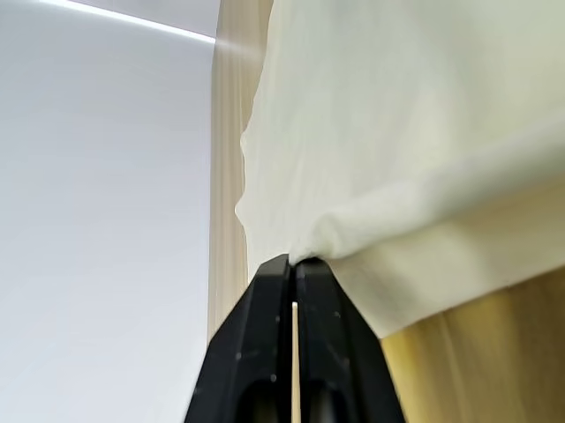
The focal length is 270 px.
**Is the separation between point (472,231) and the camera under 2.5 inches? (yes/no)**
No

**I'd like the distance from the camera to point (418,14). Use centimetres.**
11.1 centimetres

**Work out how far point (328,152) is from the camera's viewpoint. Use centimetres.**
17.0 centimetres

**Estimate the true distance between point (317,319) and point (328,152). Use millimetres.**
129 millimetres

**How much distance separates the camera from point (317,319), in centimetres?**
6.3 centimetres

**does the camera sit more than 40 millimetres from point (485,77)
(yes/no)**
Yes

